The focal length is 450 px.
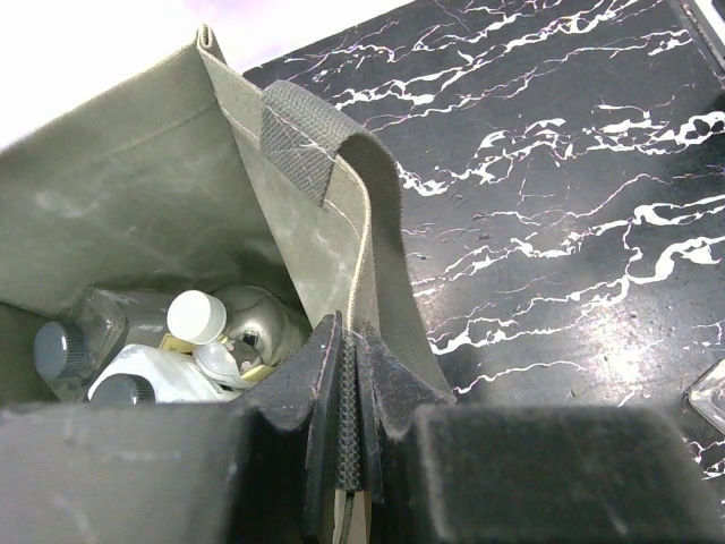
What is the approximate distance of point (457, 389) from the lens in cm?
36.5

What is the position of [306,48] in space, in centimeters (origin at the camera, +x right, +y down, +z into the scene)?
(-5.8, -27.6, 53.8)

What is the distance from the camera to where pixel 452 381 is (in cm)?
36.8

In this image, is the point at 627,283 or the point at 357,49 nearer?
the point at 627,283

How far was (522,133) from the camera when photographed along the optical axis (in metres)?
0.420

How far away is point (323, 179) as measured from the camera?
15.9cm

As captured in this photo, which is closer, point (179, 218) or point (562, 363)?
point (179, 218)

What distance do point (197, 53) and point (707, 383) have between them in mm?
380

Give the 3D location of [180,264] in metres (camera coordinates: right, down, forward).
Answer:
(-0.122, -0.007, 0.311)

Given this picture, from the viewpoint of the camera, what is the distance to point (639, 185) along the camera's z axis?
37.3 cm

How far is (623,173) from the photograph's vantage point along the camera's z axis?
1.247ft

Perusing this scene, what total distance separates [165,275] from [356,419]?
25.2cm

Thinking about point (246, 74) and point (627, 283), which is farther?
point (246, 74)

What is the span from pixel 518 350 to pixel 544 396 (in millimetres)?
39

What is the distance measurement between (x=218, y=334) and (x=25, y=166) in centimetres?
13.0

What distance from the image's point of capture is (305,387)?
0.291ft

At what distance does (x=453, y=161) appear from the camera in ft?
1.417
